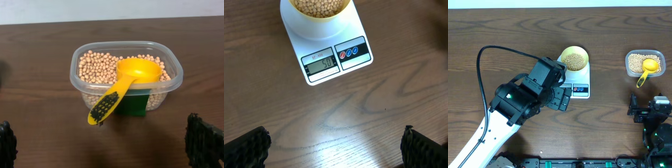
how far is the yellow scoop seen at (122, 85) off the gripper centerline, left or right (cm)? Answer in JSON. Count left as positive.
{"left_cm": -3.1}

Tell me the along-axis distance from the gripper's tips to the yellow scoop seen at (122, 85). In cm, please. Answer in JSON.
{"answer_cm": 11.3}

